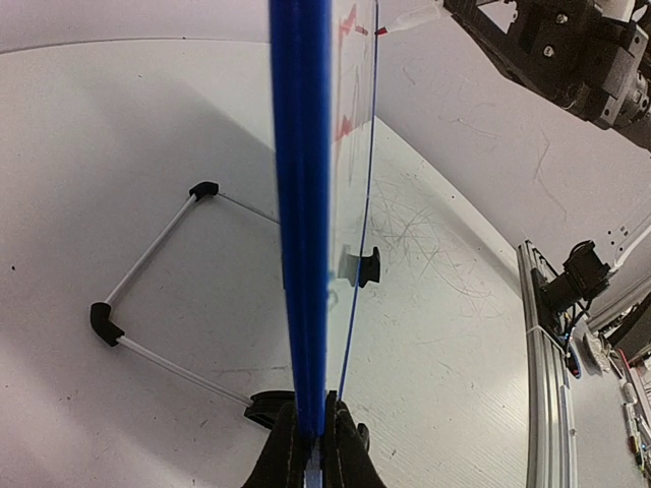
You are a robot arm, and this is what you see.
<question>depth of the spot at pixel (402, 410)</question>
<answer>around 0.239 meters</answer>
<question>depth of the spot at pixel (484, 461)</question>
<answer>around 0.243 meters</answer>
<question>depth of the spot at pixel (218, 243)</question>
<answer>around 0.252 meters</answer>
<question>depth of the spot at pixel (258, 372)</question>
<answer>around 0.202 meters</answer>
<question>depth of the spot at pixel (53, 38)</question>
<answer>around 0.299 meters</answer>
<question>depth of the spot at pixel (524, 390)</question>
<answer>around 0.349 meters</answer>
